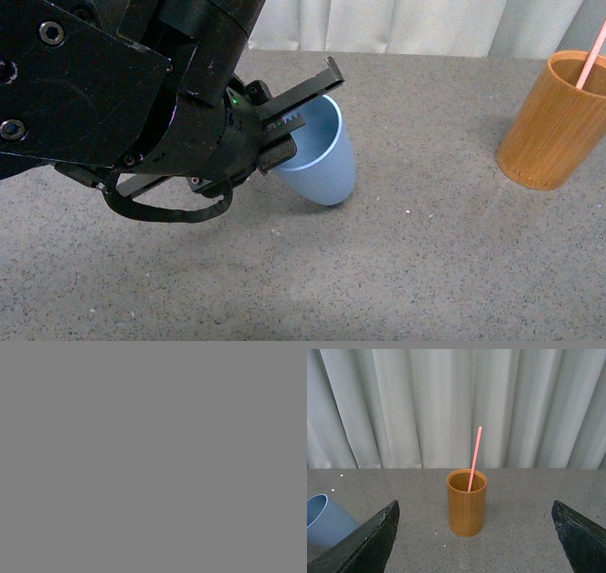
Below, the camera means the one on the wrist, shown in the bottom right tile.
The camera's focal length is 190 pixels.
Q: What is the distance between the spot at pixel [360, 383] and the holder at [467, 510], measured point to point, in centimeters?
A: 46.3
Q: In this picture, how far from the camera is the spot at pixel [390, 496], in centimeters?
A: 53.1
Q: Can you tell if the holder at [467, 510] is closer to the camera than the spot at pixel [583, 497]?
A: Yes
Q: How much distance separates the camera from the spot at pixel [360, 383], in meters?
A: 0.527
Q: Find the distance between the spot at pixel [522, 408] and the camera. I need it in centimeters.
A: 59.7
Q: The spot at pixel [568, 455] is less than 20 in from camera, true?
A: No
